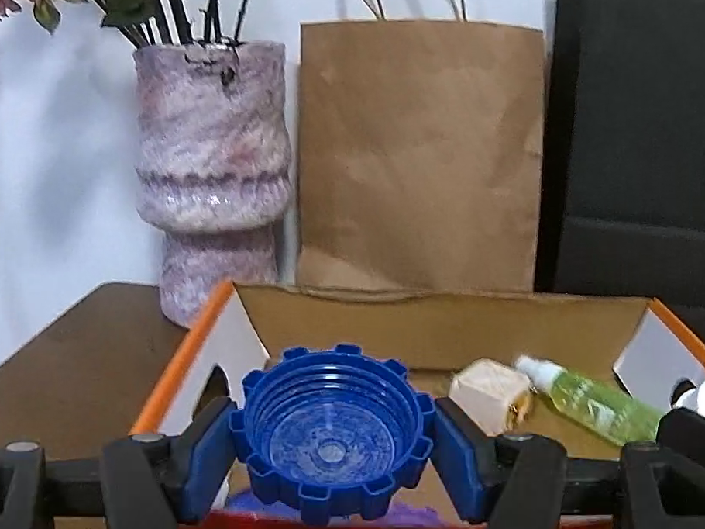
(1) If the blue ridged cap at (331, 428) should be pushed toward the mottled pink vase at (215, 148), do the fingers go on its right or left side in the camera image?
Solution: right
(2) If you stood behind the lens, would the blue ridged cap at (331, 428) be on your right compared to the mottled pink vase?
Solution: yes
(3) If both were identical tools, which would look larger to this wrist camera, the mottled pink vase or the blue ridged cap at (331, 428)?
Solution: the blue ridged cap
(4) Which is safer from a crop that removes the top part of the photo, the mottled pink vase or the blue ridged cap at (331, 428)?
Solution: the blue ridged cap
